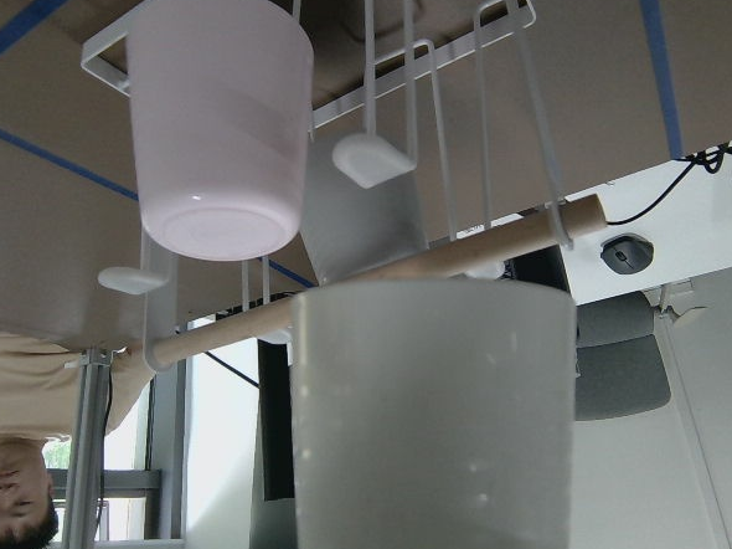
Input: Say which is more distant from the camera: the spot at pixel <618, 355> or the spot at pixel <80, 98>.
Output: spot at pixel <618, 355>
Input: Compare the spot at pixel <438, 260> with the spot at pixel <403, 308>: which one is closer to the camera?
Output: spot at pixel <403, 308>
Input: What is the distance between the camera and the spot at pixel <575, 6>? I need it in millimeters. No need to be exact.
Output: 331
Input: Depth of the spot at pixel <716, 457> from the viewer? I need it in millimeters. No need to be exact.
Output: 2039
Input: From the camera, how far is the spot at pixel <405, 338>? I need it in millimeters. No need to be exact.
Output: 111
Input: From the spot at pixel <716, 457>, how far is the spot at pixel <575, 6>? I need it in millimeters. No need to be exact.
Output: 2209
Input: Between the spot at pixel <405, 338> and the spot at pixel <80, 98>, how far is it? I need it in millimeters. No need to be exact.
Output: 344
